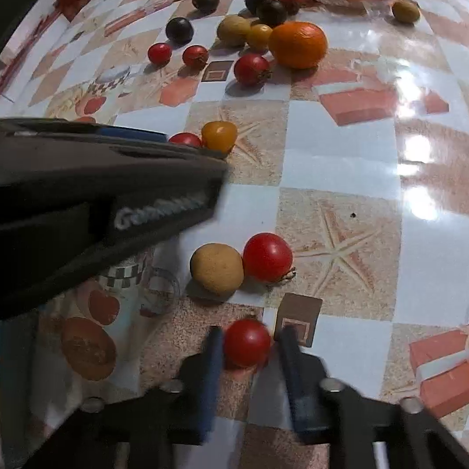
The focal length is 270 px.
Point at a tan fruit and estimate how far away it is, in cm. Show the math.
Location: (216, 265)
Edge pixels: (190, 269), (242, 269)
Apparent size = 242 - 190 = 52 px
True size ≈ 2.4 cm
Distance from the camera = focal length × true size / apparent size = 270 × 2.4 / 52 = 12.5 cm
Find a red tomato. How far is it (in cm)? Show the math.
Location: (267, 257)
Edge pixels: (244, 249), (291, 265)
Apparent size = √((291 - 244)² + (265 - 249)²) = 50 px
True size ≈ 2.2 cm
Distance from the camera = focal length × true size / apparent size = 270 × 2.2 / 50 = 11.9 cm
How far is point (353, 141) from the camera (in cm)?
13.5
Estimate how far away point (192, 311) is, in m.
0.139
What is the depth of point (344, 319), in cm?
12.5
